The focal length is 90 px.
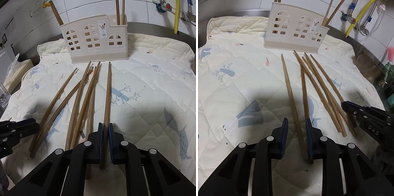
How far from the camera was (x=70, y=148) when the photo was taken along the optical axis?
107 millimetres

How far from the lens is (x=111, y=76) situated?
0.651ft

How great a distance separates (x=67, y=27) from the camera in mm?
196

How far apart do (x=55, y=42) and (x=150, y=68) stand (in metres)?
0.398

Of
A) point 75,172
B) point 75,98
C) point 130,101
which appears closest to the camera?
point 75,172

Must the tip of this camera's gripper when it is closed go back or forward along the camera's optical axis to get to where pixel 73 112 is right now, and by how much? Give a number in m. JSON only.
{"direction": "forward", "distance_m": 0.020}

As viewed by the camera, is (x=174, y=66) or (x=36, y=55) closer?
(x=174, y=66)

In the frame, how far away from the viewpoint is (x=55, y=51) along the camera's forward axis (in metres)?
0.373

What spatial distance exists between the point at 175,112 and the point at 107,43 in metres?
0.230

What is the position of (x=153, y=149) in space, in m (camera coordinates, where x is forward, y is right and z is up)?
(0.061, 0.048, -0.045)

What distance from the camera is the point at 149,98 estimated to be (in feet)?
0.465

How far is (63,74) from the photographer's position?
0.847ft

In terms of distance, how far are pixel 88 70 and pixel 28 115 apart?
193 mm

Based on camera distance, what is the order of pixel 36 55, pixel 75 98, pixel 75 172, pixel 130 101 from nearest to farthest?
1. pixel 75 172
2. pixel 130 101
3. pixel 75 98
4. pixel 36 55

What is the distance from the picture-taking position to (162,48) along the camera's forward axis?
253 mm

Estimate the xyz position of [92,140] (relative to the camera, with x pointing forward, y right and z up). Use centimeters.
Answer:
(8.3, -0.5, -4.1)

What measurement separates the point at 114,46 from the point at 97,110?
189 millimetres

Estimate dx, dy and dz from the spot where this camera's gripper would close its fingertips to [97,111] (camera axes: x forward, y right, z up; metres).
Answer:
(0.019, -0.010, 0.021)

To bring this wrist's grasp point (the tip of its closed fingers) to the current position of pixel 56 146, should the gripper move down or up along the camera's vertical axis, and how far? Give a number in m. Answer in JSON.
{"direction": "down", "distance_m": 0.029}

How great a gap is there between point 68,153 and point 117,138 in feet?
0.162

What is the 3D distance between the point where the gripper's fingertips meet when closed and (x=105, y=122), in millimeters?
8

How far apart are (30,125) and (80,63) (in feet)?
0.772

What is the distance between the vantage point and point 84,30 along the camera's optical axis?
201mm

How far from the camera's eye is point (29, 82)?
11.40 inches

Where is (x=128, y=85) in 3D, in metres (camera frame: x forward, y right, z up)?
(0.173, 0.059, 0.025)

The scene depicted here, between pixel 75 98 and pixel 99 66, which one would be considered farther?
pixel 99 66

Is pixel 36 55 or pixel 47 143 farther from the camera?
pixel 36 55
